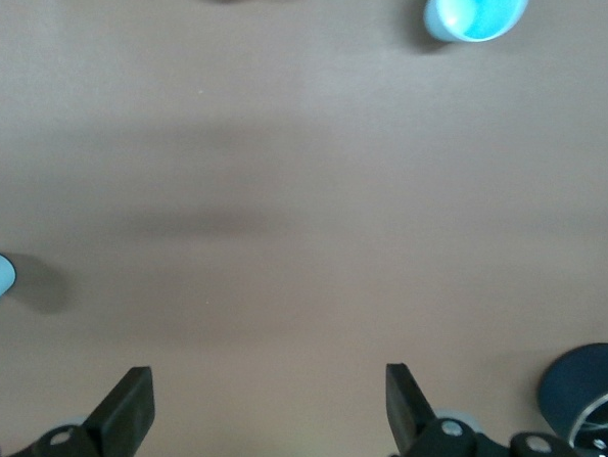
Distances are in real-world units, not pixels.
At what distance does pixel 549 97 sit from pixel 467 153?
4.22 inches

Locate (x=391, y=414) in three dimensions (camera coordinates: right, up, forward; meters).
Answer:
(0.031, -0.066, 0.141)

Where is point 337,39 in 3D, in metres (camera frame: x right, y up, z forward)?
(0.038, 0.211, 0.439)

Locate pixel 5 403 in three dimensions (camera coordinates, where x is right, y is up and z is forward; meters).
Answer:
(-0.467, -0.274, 0.608)

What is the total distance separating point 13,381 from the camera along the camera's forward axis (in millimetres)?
596

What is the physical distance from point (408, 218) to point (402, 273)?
77 mm

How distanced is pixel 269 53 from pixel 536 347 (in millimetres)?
530

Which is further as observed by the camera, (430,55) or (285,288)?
(285,288)

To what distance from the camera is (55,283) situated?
1.777ft

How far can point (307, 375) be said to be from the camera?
22.83 inches

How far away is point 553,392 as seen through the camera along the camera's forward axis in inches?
21.34

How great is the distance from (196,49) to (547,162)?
0.434m

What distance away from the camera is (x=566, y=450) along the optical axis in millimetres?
95

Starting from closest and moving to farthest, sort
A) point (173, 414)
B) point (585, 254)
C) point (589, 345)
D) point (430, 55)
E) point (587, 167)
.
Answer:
point (430, 55) < point (587, 167) < point (585, 254) < point (589, 345) < point (173, 414)

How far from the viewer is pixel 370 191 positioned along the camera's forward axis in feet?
1.617

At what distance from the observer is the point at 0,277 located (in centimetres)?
50.1

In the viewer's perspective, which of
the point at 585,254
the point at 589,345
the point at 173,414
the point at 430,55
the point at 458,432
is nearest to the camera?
the point at 458,432

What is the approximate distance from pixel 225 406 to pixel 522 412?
447 millimetres

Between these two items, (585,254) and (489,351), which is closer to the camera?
(585,254)

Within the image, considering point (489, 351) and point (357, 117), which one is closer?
point (357, 117)

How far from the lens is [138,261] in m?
0.528

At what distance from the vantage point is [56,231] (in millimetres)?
517

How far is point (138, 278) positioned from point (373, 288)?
32.0 centimetres
